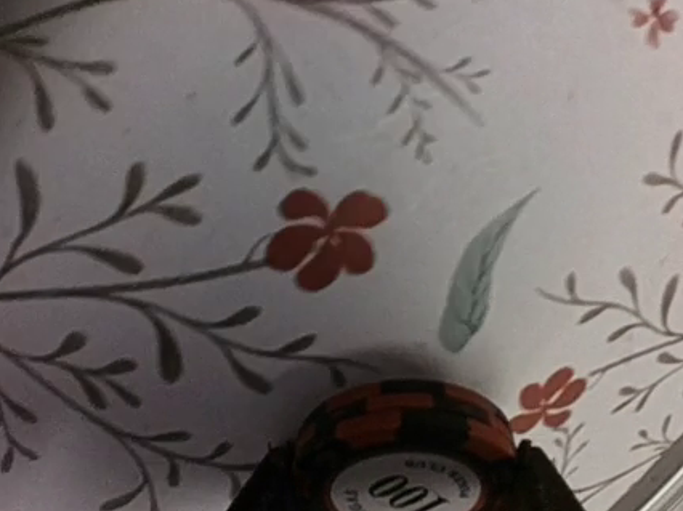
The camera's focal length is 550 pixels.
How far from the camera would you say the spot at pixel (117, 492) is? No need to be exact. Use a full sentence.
The distance from the camera to the spot at pixel (117, 492) is 4 inches.

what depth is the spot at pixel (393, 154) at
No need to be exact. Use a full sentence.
The spot at pixel (393, 154) sits 3 inches from the camera.

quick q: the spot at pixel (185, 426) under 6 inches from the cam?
Yes.

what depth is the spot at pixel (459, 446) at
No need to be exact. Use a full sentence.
The distance from the camera to the spot at pixel (459, 446) is 3 inches.

